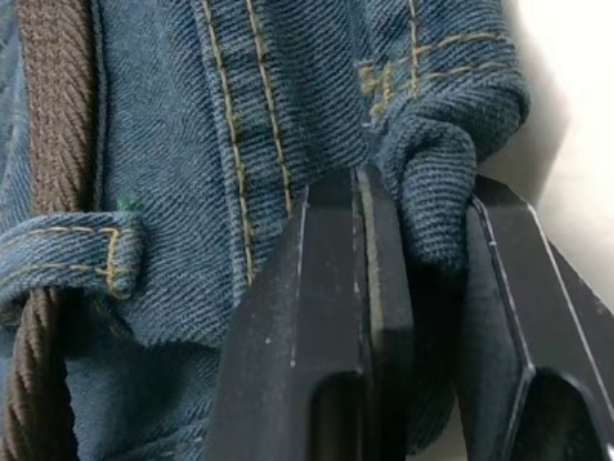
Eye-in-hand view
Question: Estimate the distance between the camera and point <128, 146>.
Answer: 4.0in.

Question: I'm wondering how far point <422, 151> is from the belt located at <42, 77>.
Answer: 2.8in.

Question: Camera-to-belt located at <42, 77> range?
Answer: 4.3in.

